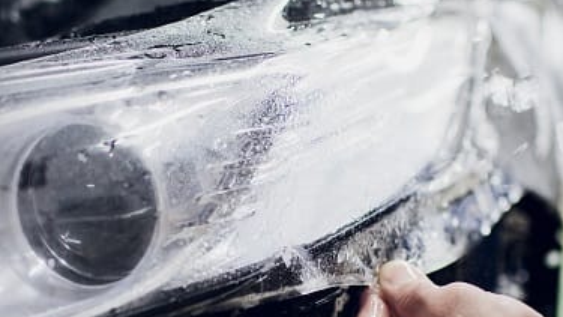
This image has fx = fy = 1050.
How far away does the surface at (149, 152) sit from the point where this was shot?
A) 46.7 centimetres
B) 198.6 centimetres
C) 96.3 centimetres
A
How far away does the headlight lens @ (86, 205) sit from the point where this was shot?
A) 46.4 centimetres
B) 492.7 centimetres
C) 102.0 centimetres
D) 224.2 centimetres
A
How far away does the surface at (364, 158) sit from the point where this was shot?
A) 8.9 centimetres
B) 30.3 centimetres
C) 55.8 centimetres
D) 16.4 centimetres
C
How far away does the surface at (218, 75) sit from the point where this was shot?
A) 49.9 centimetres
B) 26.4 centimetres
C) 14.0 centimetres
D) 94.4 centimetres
A
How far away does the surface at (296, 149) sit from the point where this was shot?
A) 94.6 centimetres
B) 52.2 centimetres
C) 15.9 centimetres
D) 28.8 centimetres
B
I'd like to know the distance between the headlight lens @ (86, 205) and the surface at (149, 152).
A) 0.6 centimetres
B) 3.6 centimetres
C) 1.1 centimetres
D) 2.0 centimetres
B
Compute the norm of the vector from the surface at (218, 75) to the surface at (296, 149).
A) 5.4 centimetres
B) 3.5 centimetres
A
